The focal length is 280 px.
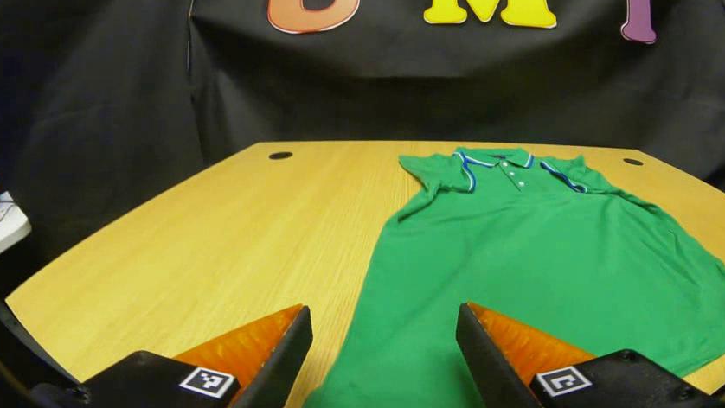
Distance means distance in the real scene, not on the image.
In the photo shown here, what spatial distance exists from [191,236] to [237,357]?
0.861 feet

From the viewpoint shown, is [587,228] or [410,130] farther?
[410,130]

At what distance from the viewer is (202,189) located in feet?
1.319

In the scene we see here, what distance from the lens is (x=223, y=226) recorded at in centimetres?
31.5

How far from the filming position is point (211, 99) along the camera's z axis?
2.188ft

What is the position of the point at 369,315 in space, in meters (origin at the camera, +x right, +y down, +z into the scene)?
(0.005, 0.100, 0.202)

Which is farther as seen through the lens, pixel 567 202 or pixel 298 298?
pixel 567 202

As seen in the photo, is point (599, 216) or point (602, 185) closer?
point (599, 216)

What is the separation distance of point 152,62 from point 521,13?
98.2 centimetres

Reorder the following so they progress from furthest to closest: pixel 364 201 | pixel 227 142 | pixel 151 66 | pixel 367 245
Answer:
pixel 227 142
pixel 151 66
pixel 364 201
pixel 367 245

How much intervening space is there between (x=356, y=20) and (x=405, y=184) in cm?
49.6

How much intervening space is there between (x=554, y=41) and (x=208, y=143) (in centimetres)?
102.5

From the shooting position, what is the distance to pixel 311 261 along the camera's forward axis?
266mm

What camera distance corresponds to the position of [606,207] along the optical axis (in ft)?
0.856

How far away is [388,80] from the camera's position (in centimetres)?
59.8

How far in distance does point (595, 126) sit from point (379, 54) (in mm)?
662

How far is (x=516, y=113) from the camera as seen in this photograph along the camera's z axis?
0.587 meters

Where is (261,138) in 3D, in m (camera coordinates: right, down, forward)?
(-0.290, -0.204, 0.733)

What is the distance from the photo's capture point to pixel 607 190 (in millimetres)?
299

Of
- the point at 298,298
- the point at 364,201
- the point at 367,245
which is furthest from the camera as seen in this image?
the point at 364,201

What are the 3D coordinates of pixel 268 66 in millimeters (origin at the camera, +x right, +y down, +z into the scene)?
(-256, -405, 619)

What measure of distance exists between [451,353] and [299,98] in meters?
0.700

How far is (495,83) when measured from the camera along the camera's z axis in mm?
557
